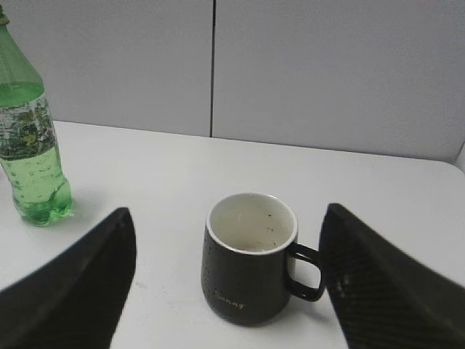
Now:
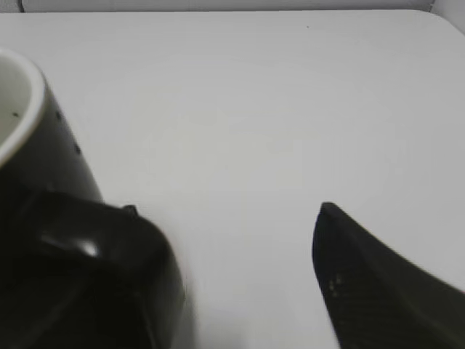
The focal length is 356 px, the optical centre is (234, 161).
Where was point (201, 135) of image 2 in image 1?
[314, 225]
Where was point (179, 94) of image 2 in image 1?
[301, 201]
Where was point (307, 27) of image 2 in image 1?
[371, 167]
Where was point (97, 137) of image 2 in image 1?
hidden
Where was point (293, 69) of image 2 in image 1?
[362, 194]
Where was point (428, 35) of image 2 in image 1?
[445, 182]
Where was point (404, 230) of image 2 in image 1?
hidden
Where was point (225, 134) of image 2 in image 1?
hidden
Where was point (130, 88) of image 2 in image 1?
[276, 194]
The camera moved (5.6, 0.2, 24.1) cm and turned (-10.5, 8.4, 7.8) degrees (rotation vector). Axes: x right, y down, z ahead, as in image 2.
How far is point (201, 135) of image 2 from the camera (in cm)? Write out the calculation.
In image 1: (314, 225)
Lens distortion: small
Without the rotation = (314, 225) rotated by (10.5, -8.4, -7.8) degrees = (263, 151)
Parallax in x = 263 - 201 = 62 px
Pixels from centre = 263 - 234 = 29 px
Depth = (focal length × move right - pixels from centre × move ahead) / parallax = (356 × 5.6 - 29 × 24.1) / 62 = (1993.6 - 698.9) / 62 = 1294.7 / 62 = 20.9 cm
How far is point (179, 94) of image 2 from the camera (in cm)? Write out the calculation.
In image 1: (301, 201)
Lens distortion: small
Without the rotation = (301, 201) rotated by (10.5, -8.4, -7.8) degrees = (248, 130)
Parallax in x = 248 - 179 = 69 px
Pixels from centre = 248 - 234 = 14 px
Depth = (focal length × move right - pixels from centre × move ahead) / parallax = (356 × 5.6 - 14 × 24.1) / 69 = (1993.6 - 337.4) / 69 = 1656.2 / 69 = 24.0 cm
